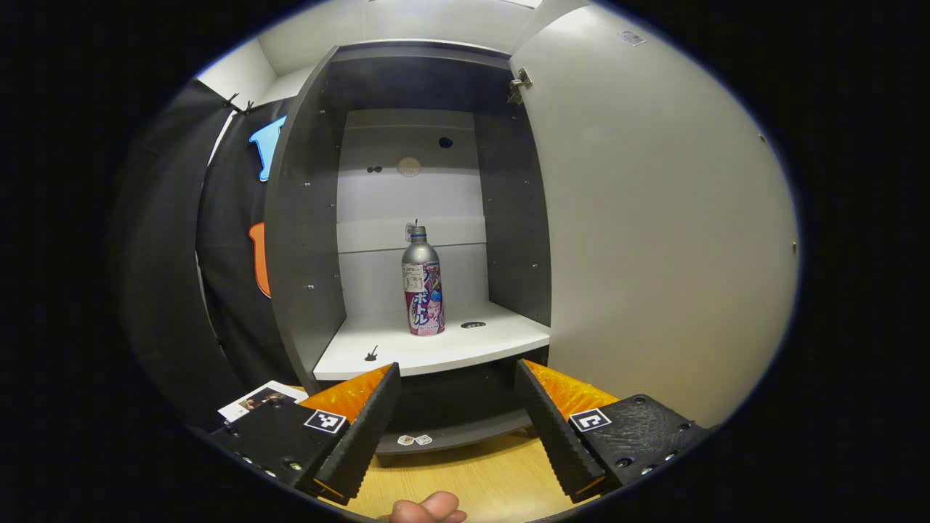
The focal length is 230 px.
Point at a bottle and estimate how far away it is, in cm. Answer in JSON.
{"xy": [423, 283], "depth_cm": 34.1}
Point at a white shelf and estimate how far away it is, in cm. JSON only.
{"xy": [436, 347], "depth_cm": 30.8}
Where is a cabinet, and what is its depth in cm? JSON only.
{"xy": [305, 240], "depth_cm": 26.3}
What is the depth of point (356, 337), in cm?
34.3
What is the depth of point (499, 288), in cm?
48.7
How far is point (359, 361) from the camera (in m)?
0.255
